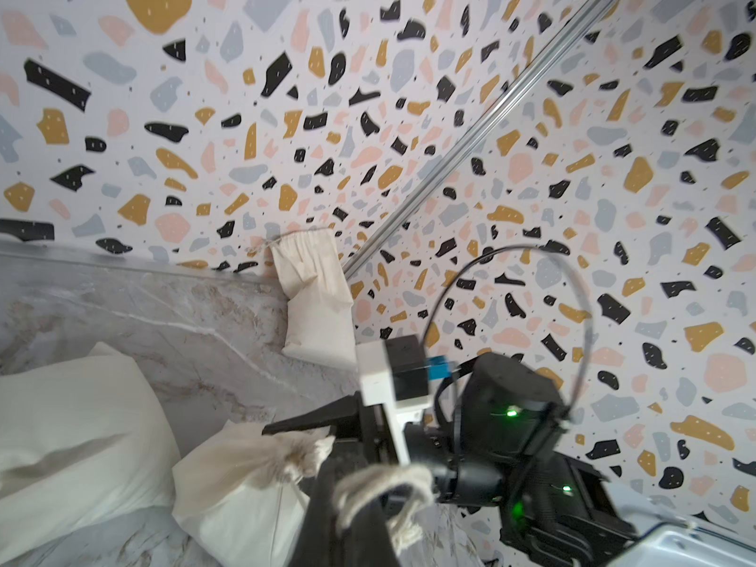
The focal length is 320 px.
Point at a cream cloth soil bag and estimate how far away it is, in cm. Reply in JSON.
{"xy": [305, 253], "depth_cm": 70.3}
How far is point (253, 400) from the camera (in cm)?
50.4
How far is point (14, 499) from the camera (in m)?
0.205
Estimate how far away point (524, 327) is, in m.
0.704
